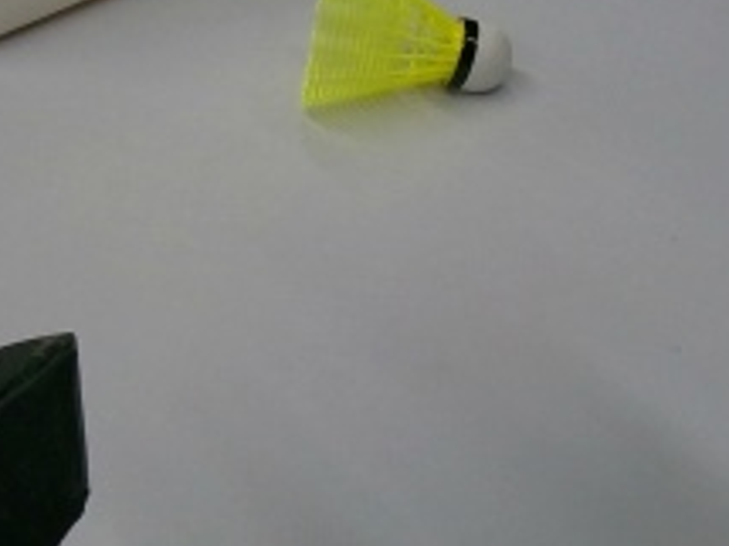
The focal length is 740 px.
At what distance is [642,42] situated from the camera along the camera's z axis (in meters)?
0.315

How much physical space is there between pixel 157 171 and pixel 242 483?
136mm

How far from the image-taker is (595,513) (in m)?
0.176

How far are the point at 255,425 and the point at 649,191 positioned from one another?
0.153 m

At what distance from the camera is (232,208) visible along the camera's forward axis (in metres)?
0.259

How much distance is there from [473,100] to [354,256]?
0.310 feet

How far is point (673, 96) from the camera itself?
287mm

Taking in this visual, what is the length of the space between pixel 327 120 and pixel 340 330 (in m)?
0.104

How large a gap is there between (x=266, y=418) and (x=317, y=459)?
0.064ft

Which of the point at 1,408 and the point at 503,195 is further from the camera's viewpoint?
the point at 503,195

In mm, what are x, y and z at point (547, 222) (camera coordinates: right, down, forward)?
(61, -17, 244)

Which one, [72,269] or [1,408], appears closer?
[1,408]

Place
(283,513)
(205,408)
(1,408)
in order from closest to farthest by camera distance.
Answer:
(1,408)
(283,513)
(205,408)

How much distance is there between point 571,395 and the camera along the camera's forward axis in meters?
0.199

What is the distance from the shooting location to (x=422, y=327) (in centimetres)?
21.9

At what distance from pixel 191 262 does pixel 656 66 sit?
7.98 inches

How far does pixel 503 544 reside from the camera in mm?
173

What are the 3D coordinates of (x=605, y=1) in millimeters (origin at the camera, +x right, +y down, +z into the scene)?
(110, -124, 341)

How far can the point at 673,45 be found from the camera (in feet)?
1.025

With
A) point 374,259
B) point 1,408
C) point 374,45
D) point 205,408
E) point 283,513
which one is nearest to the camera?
point 1,408

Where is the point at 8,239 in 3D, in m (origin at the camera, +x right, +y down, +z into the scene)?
(-0.124, -0.012, 0.258)

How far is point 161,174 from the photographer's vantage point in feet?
0.904

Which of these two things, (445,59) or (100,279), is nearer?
(100,279)
